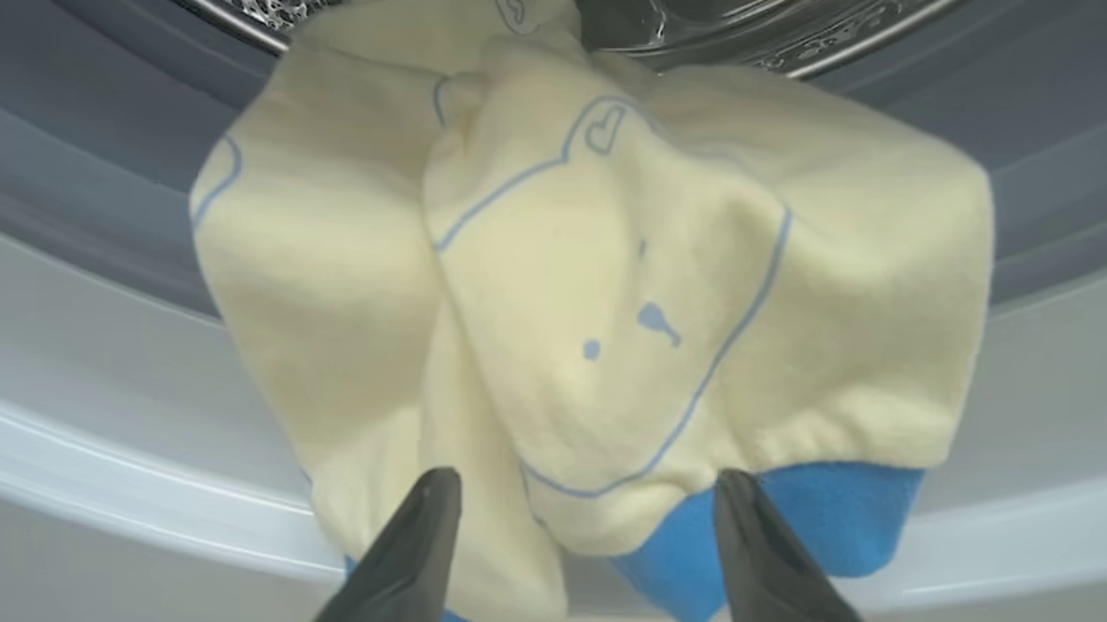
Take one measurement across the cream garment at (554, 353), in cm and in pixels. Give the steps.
Real size ≈ 14.8 cm
Edge pixels: (189, 201), (911, 503)
Size in pixels = √((911 - 189)² + (503 - 201)²) = 783 px
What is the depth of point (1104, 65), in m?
0.104
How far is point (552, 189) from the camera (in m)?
0.113
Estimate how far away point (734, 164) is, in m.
0.110
